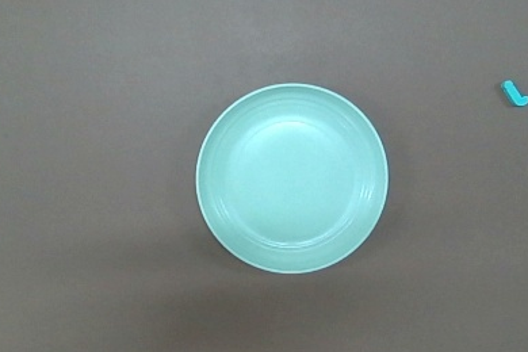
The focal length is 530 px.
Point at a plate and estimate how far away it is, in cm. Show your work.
Position in the image: (291, 160)
Opposite edges: (196, 178), (387, 178)
Size in pixels = 387 - 196 = 191 px
Physical size ≈ 19.6 cm
Depth = focal length × physical size / size in pixels = 530 × 19.6 / 191 = 54.4 cm
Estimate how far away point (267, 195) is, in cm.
56.2
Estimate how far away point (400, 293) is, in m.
0.579
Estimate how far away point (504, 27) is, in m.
0.548
